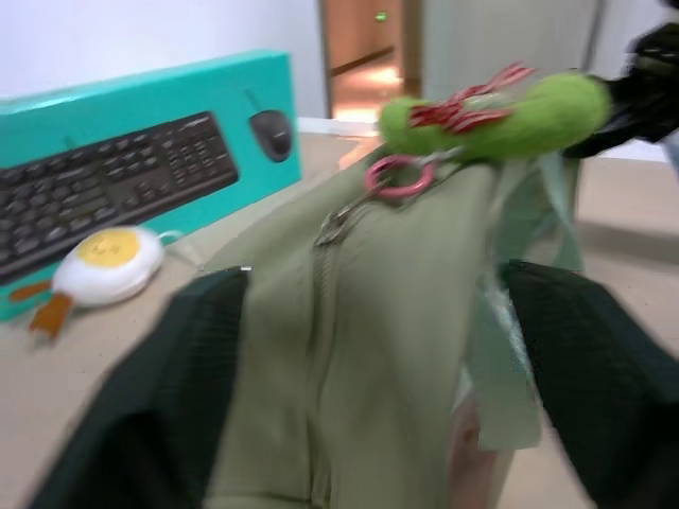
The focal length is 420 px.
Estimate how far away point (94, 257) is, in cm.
33.3
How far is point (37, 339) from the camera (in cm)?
31.8
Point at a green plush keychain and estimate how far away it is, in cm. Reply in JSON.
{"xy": [564, 108], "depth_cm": 12.1}
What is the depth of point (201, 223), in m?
0.445
